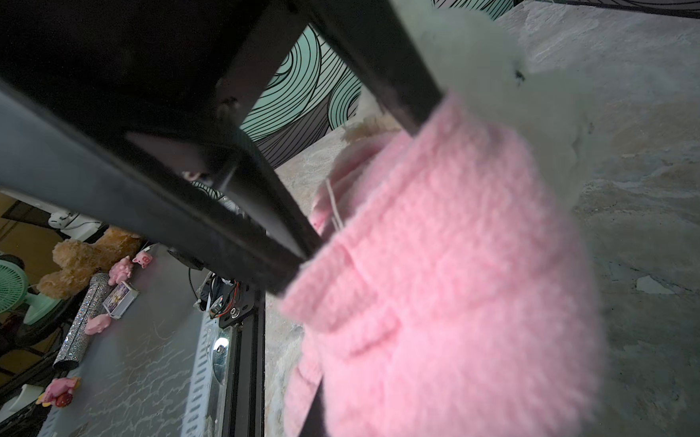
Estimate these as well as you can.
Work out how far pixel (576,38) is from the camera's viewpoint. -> 0.423 metres
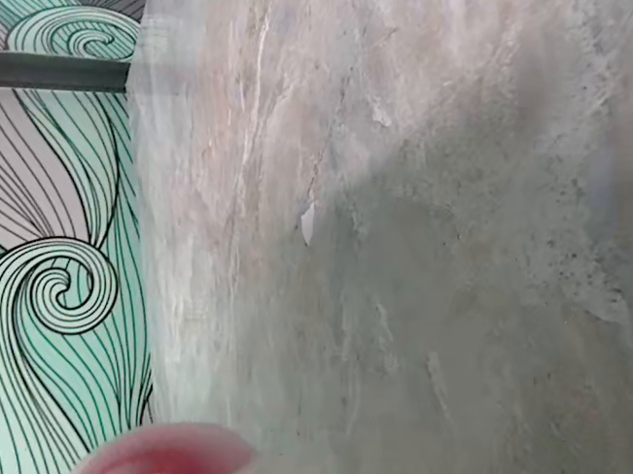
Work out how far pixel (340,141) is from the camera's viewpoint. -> 0.271 metres
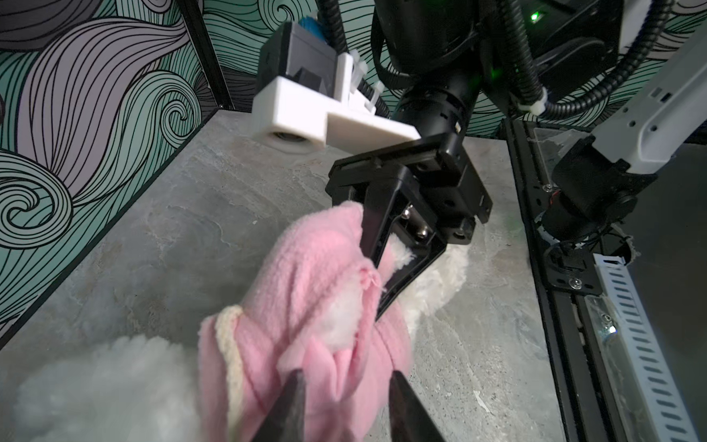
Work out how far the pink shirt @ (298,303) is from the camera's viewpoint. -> 0.102 metres
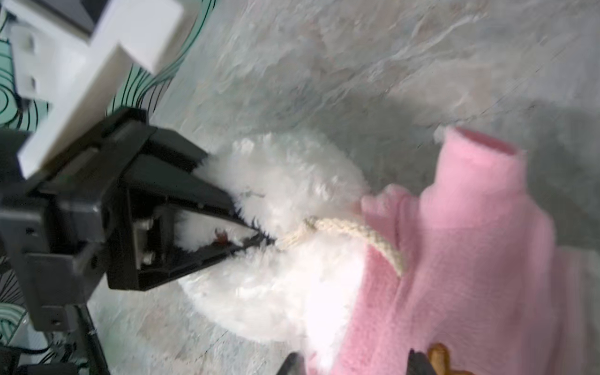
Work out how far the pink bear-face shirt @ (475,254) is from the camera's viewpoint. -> 0.120 metres
